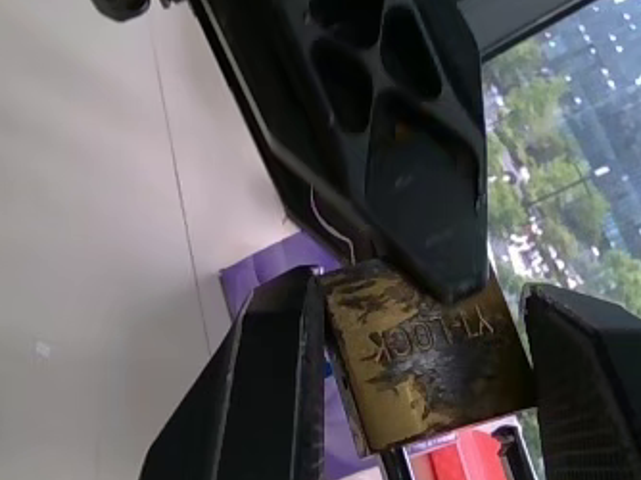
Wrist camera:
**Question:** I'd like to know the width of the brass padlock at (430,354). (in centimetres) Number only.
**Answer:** 2.4

